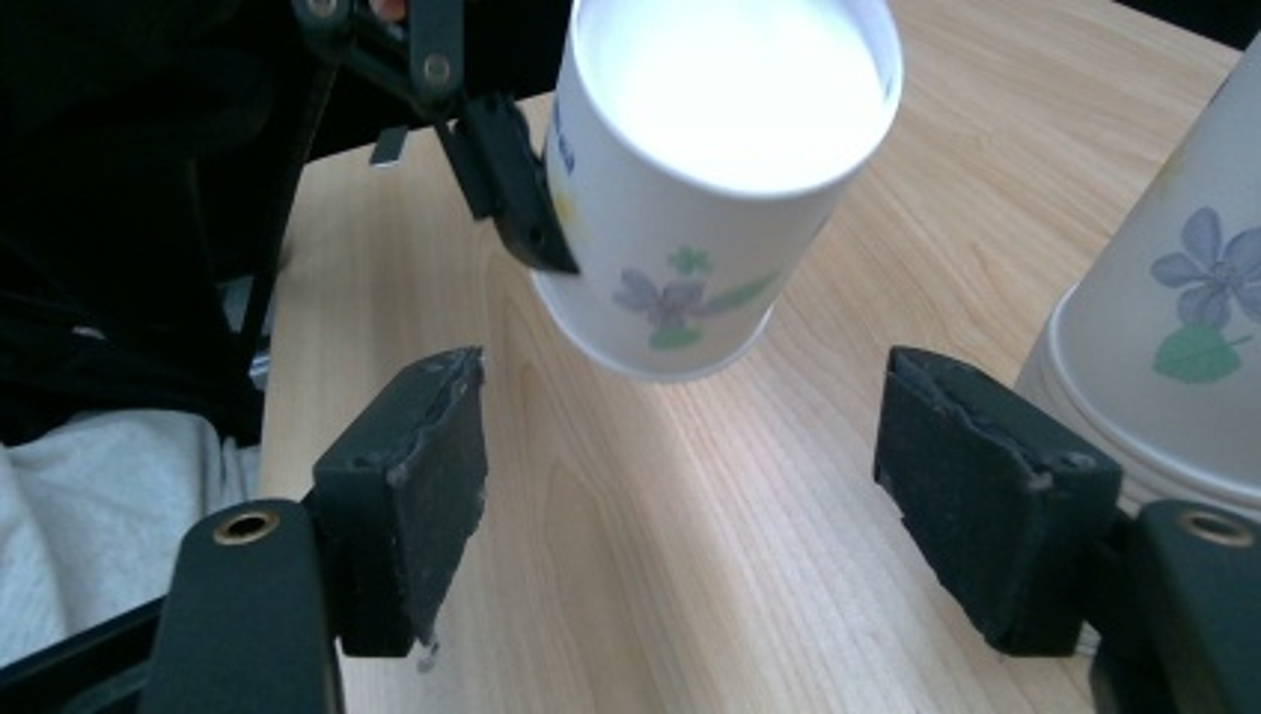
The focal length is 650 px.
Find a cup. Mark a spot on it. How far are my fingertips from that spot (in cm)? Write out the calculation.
Where the fingertips would meet: at (680, 394), depth ~ 11.2 cm
Cup: at (724, 108), depth ~ 10.4 cm
Ahead = object depth - fingertip depth = 10.4 - 11.2 = -0.8 cm
Right of the fingertips ~ 0.7 cm
Down from the fingertips ~ -4.7 cm
Distance = sqrt(ahead**2 + right**2 + down**2) = sqrt((-0.8)**2 + 0.7**2 + (-4.7)**2) = 4.8 cm
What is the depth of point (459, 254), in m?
0.371
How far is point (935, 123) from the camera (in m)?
0.391
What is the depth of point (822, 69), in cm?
10.8
